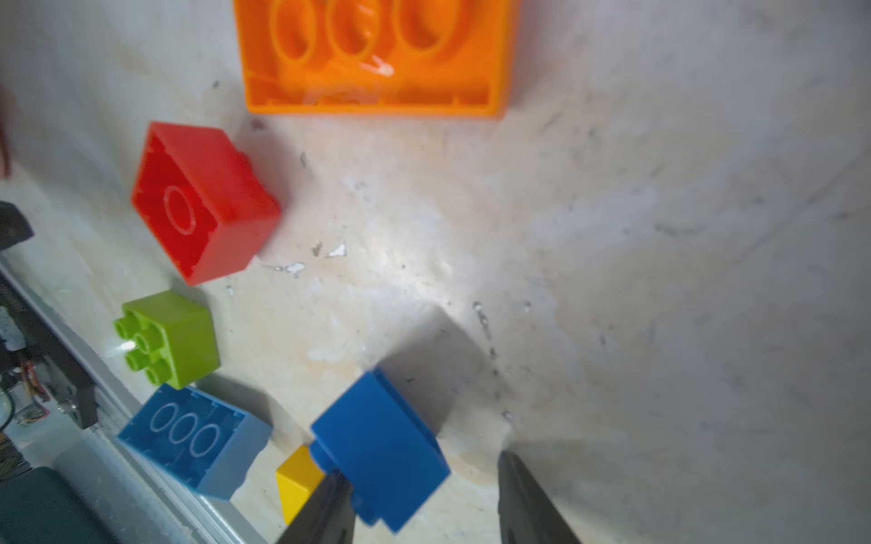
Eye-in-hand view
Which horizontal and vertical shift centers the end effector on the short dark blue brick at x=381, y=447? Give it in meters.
left 0.014; up 0.014
